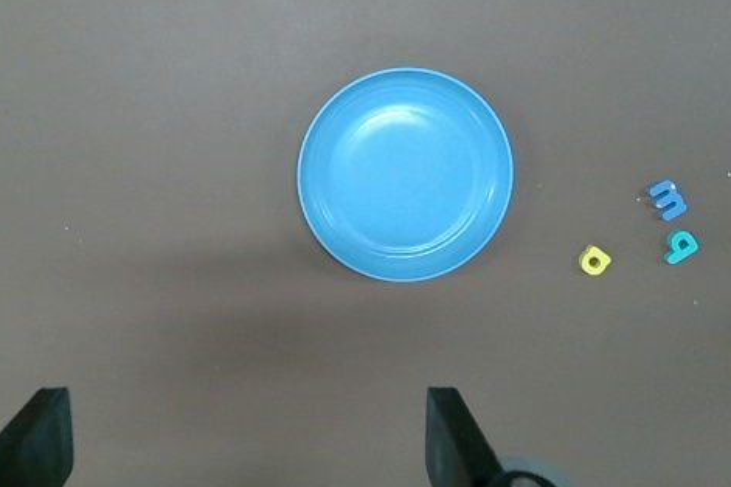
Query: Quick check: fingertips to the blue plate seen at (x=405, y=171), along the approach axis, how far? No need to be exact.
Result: 41cm
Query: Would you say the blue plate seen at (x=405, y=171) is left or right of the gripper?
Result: right
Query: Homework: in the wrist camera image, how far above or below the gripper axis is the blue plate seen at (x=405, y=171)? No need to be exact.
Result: up 3cm
